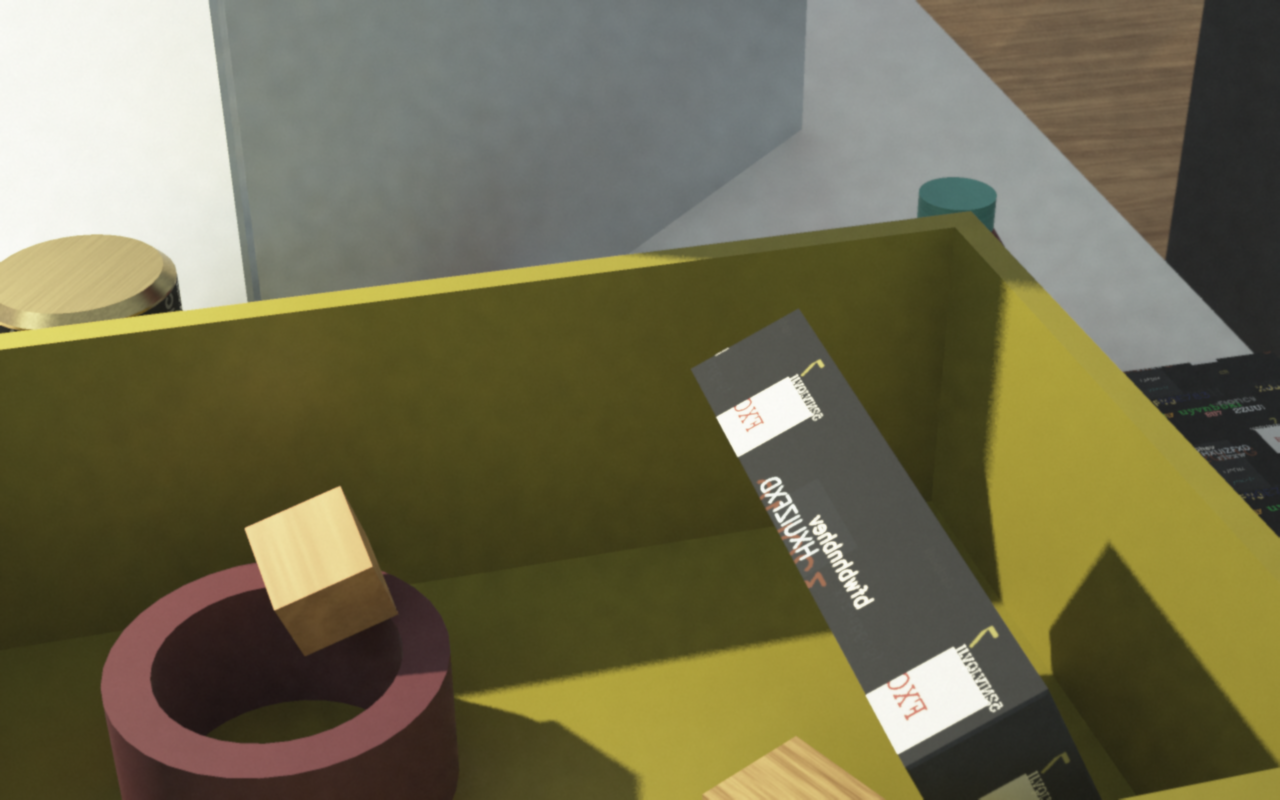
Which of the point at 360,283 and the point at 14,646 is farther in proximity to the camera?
the point at 360,283

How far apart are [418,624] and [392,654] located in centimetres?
1.9

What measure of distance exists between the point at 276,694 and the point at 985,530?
0.255 m

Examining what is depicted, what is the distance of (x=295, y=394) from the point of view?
2.112ft

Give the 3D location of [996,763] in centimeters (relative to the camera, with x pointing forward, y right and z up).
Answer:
(44.7, 8.3, -8.5)

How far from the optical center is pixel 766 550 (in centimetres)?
71.2

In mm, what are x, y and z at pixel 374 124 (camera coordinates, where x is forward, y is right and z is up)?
(730, -101, 105)

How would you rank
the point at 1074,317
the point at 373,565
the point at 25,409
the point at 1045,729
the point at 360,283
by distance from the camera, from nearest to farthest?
the point at 1045,729 < the point at 373,565 < the point at 25,409 < the point at 360,283 < the point at 1074,317

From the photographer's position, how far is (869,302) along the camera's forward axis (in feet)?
2.246

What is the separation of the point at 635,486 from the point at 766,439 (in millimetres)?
161

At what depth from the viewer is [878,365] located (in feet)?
2.295

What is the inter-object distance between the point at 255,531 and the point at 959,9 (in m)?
3.221

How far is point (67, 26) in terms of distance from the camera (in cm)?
68.6

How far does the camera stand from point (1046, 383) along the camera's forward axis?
621 millimetres

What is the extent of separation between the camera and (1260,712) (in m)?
0.517

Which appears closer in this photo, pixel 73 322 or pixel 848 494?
pixel 848 494

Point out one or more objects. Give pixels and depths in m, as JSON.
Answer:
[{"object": "box", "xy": [889, 578], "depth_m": 0.485}]

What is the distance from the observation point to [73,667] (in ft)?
2.155
